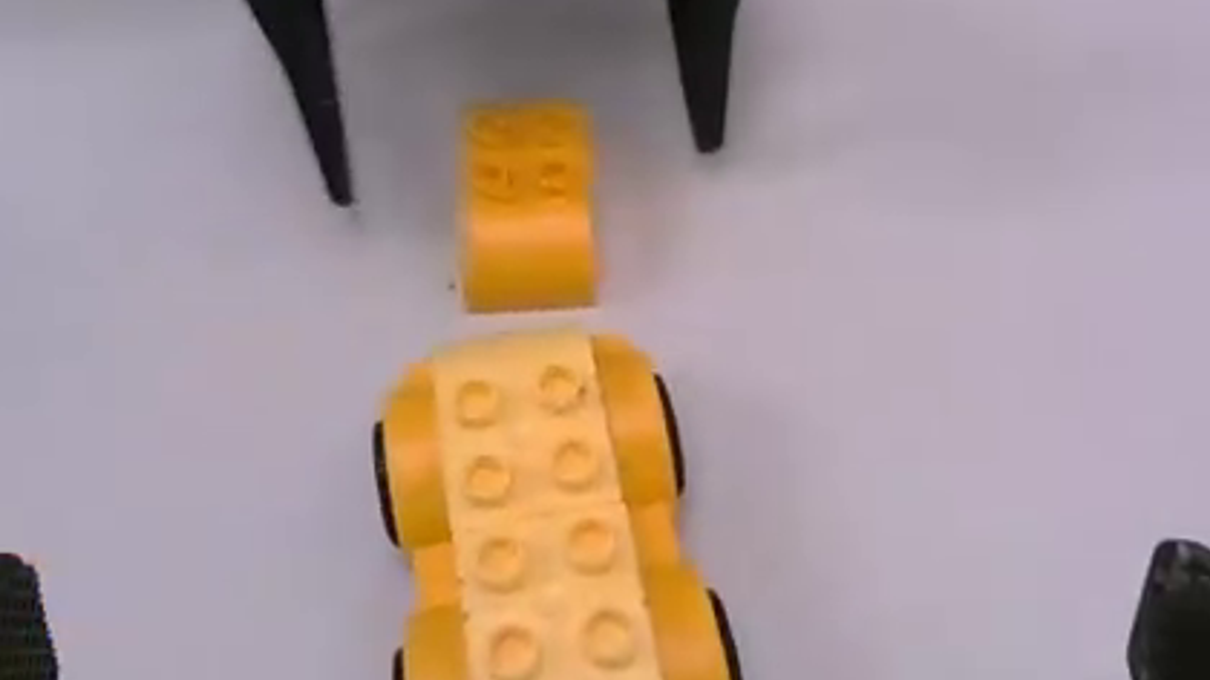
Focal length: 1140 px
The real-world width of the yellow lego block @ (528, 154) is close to 3.1 centimeters.
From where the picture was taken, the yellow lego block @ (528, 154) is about 27.9 centimeters away.
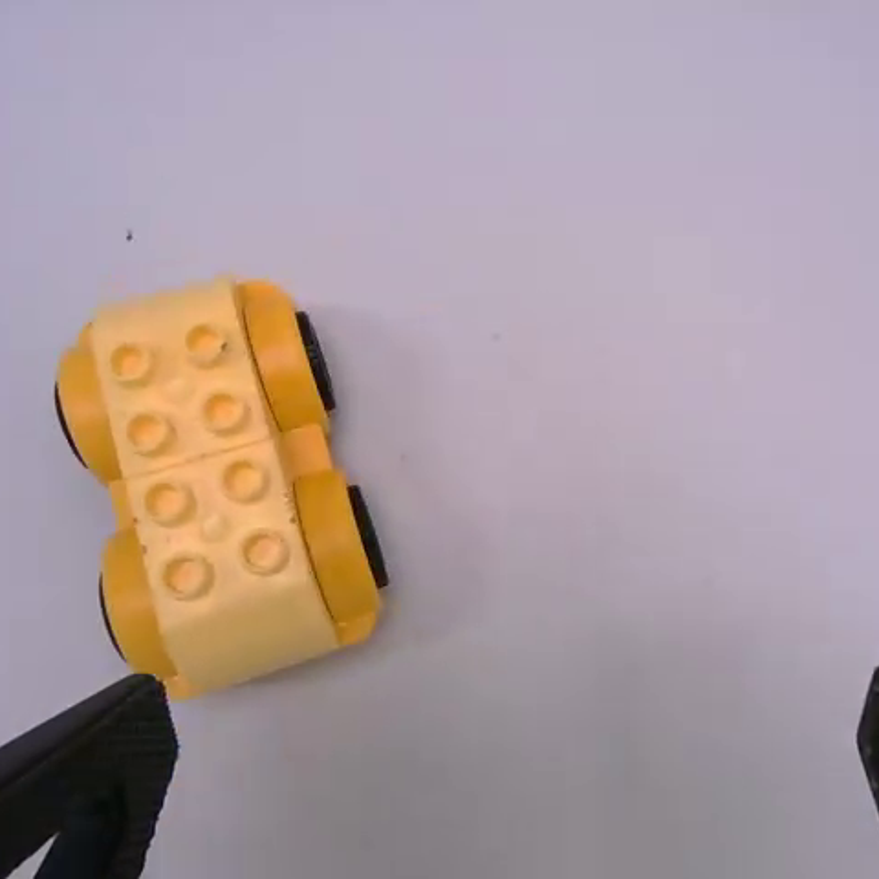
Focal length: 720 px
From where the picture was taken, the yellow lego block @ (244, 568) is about 14.9 centimeters away.
